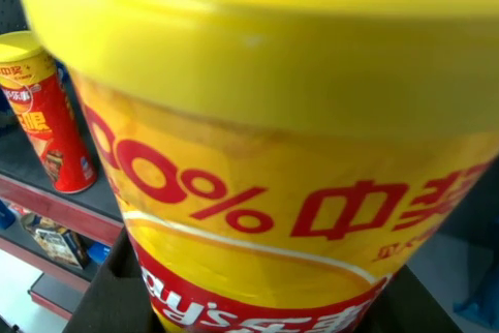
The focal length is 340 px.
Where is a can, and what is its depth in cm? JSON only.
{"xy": [20, 61], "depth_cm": 35.3}
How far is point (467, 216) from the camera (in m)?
0.39
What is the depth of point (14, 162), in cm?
57.8
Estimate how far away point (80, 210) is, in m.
0.49
